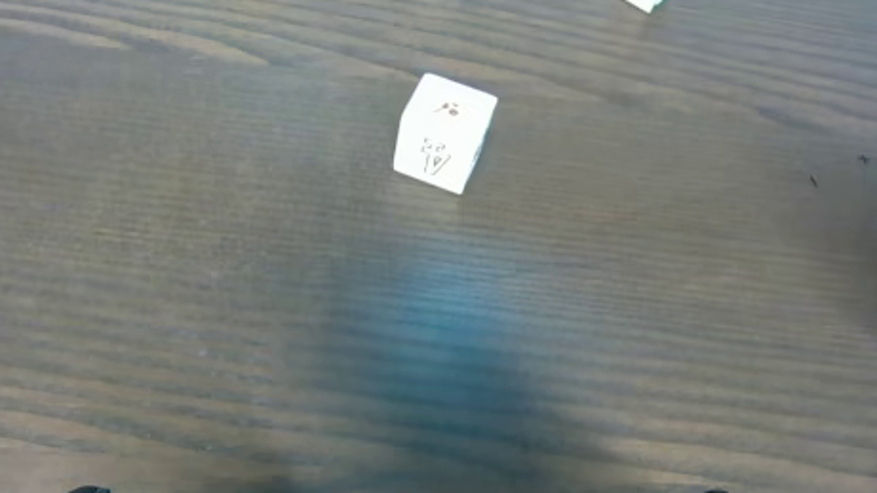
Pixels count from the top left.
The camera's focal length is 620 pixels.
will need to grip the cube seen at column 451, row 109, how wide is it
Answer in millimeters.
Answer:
approximately 31 millimeters
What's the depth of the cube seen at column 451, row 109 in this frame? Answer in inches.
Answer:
approximately 9.1 inches
